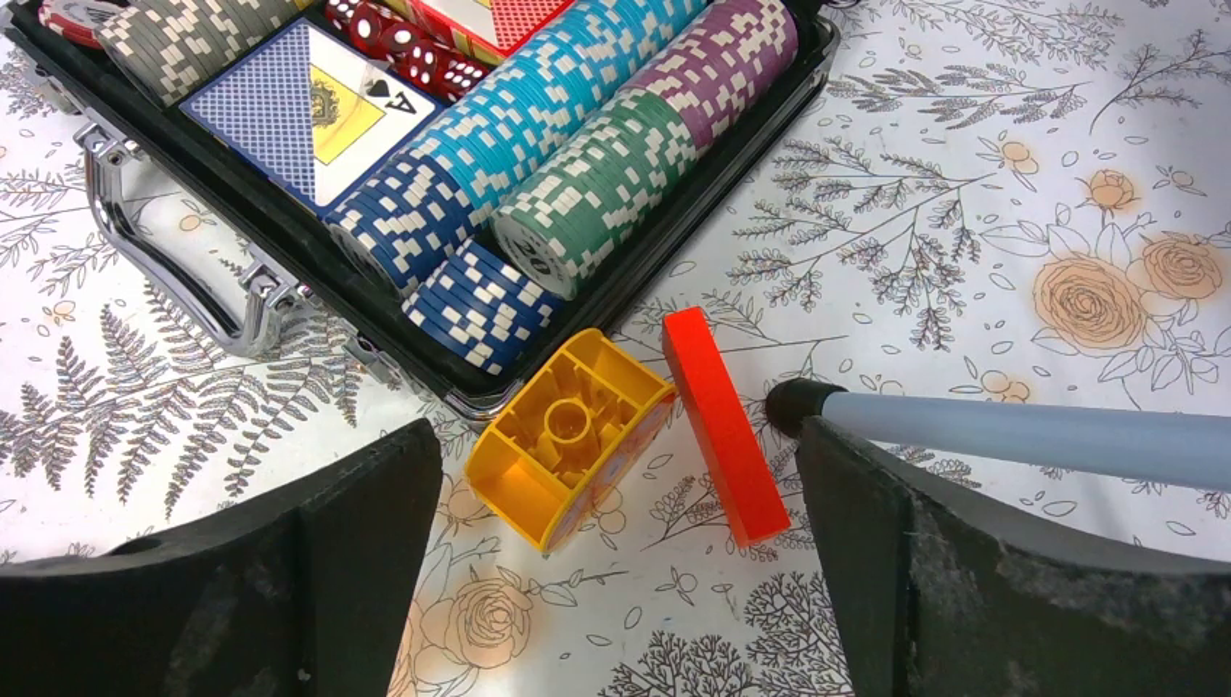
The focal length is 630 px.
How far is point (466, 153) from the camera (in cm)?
21.1
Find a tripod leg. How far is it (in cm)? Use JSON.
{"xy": [1016, 434], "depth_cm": 13.3}
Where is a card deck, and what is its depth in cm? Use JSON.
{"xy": [312, 109], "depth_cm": 24.6}
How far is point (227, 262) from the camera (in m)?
0.252
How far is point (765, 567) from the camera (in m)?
0.198
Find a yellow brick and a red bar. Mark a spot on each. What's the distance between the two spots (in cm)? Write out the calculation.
Yellow brick: at (571, 434), depth ≈ 18.6 cm
Red bar: at (723, 423), depth ≈ 19.1 cm
Difference across the image ≈ 4.6 cm
Depth difference = 19.1 − 18.6 = 0.5 cm
Distance = √(difference across the image² + depth difference²) = √(4.6² + 0.5²) = 4.6 cm
